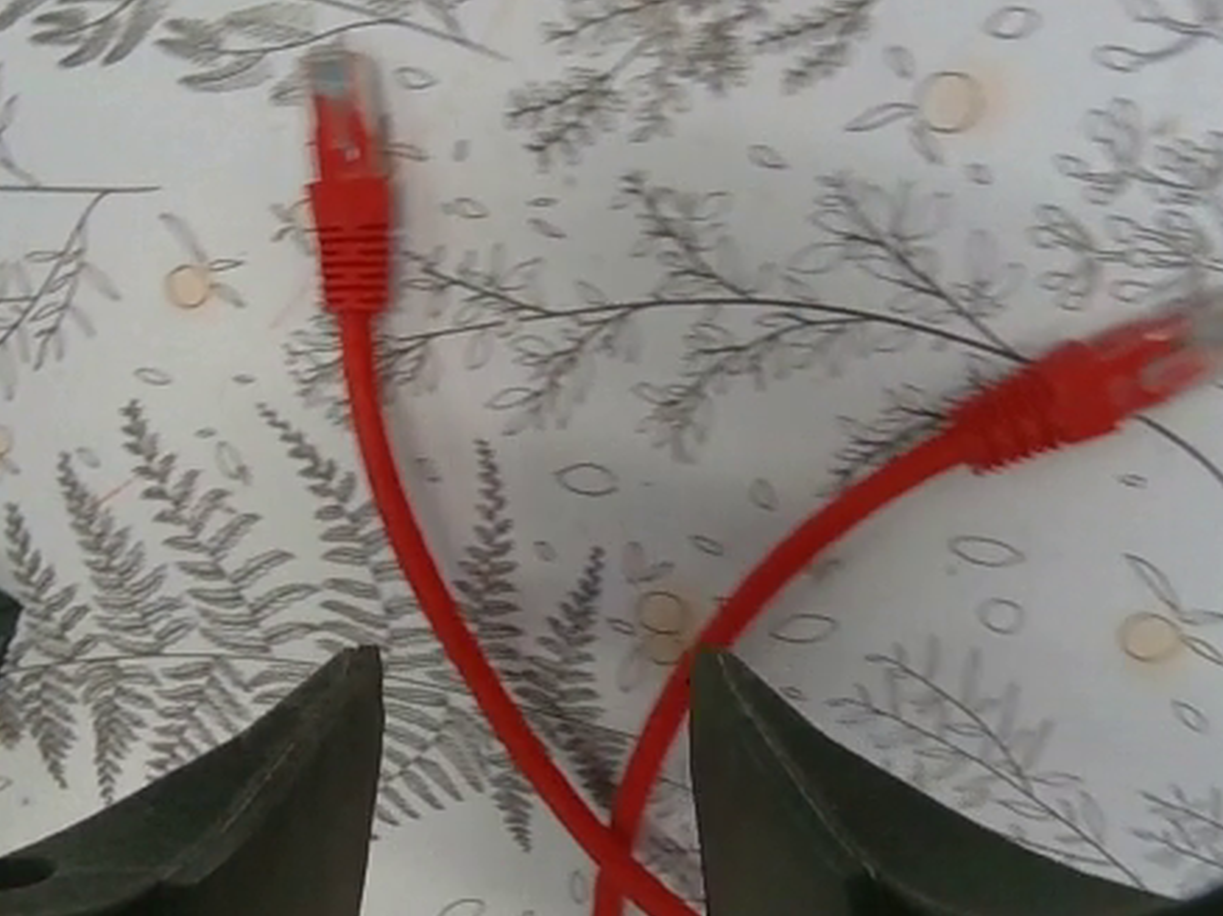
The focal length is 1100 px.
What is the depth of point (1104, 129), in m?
0.16
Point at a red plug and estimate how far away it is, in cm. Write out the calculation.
Location: (1087, 386)
Edge pixels: (1092, 339), (1124, 422)
Span in pixels = √((1124 - 1092)² + (422 - 339)²) = 89 px
True span ≈ 1.3 cm
Distance = focal length · true span / span in pixels = 1100 · 1.3 / 89 = 16.1 cm
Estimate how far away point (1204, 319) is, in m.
0.16
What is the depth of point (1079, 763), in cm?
18.1
